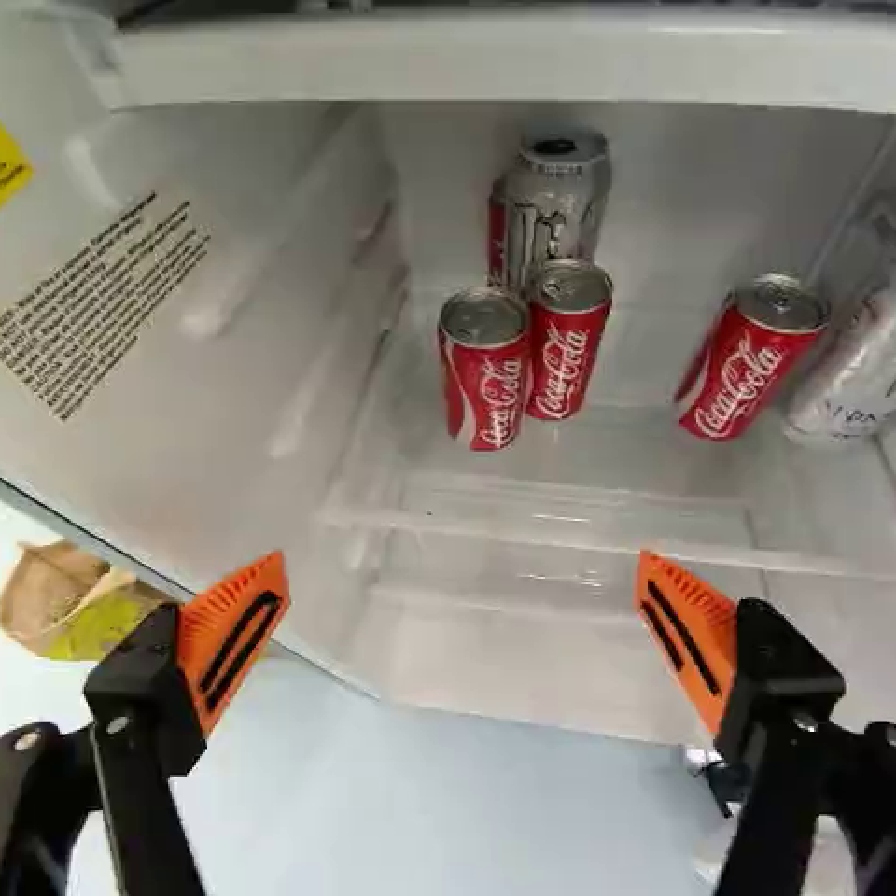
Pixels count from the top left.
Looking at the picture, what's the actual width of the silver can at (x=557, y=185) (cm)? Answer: Roughly 6.2 cm
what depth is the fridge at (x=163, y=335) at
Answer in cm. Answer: Roughly 15.6 cm
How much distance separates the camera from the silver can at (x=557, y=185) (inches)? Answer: Roughly 10.4 in
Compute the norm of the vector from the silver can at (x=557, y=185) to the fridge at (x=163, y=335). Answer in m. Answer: Roughly 0.230 m
